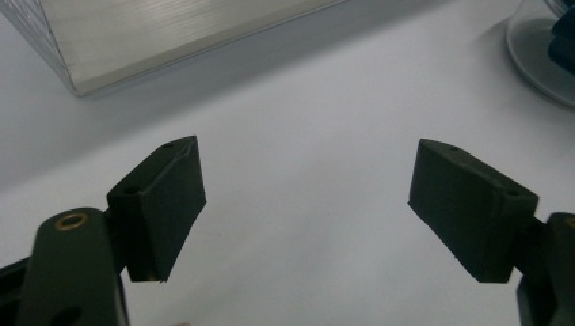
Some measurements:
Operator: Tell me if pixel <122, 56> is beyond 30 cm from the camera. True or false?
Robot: False.
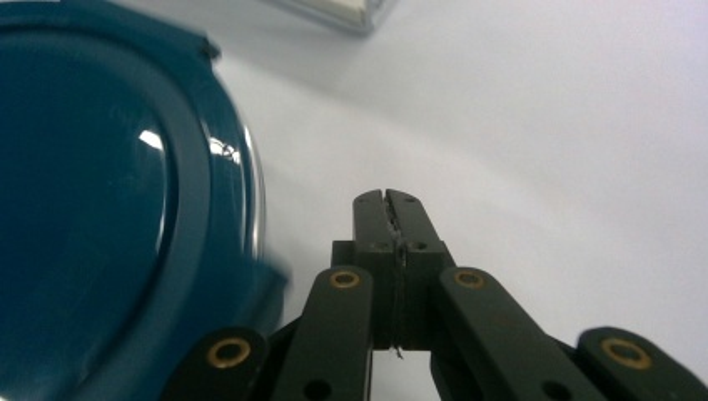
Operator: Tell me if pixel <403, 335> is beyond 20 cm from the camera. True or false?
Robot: False.
